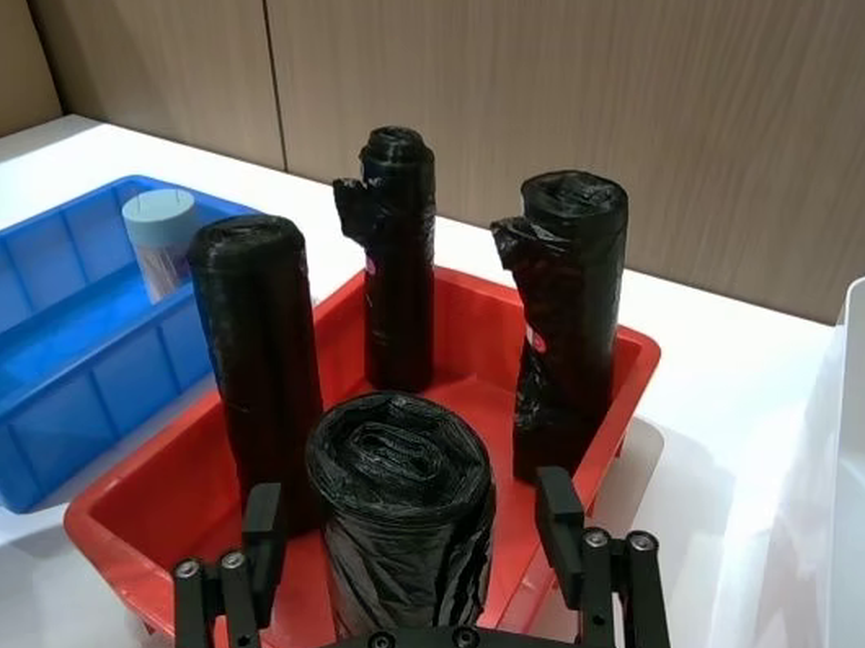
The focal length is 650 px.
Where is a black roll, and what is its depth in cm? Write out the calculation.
Position in the image: (399, 514)
Opposite edges: (323, 518), (496, 501)
Size in the image = √((496 - 323)² + (518 - 501)²) = 174 px
Actual size ≈ 4.1 cm
Distance = focal length × actual size / size in the image = 650 × 4.1 / 174 = 15.3 cm
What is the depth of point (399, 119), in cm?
58.2
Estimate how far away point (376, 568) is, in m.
0.152
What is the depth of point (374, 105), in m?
0.589
